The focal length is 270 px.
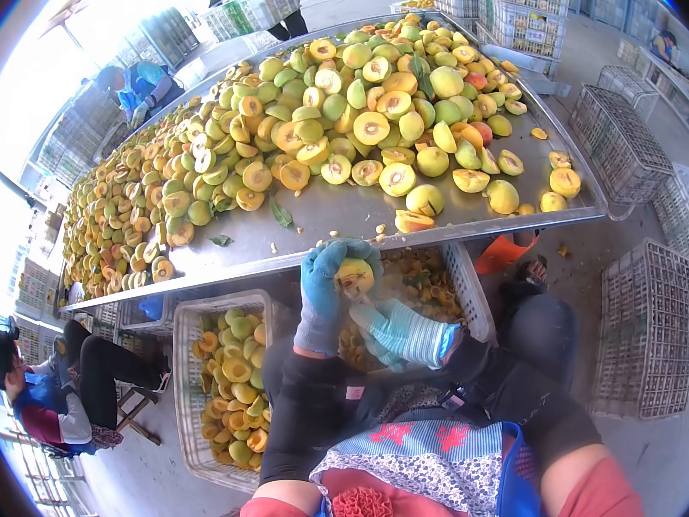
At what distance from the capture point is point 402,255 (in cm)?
77.9

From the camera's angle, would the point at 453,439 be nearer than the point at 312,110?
Yes

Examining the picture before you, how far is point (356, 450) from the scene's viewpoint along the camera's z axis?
247 millimetres

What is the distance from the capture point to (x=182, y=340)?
2.155 ft

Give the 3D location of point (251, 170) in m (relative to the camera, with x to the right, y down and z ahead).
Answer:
(-0.190, -0.179, 0.495)

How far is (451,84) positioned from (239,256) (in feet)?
1.780

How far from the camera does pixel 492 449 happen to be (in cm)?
17.9

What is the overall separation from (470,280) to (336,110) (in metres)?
0.437

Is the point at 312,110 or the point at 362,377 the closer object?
the point at 362,377

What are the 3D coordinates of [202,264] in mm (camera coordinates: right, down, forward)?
(-320, 12, 533)

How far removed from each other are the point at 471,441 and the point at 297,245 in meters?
0.403

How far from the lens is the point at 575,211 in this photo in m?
0.297

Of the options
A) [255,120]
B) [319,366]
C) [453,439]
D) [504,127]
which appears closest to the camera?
[453,439]

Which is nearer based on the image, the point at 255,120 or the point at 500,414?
the point at 500,414

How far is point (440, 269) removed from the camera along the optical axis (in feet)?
2.298

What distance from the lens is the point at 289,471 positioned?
0.239 m

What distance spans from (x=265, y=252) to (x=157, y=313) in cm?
57.4

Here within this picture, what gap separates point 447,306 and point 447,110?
0.460 meters

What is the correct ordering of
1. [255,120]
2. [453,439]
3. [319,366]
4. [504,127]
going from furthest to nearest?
[255,120], [504,127], [319,366], [453,439]

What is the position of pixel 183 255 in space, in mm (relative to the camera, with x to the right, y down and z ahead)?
(-400, -11, 569)

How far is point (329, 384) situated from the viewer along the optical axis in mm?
324

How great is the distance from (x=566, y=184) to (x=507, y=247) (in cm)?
22.8

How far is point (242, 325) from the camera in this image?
644 mm
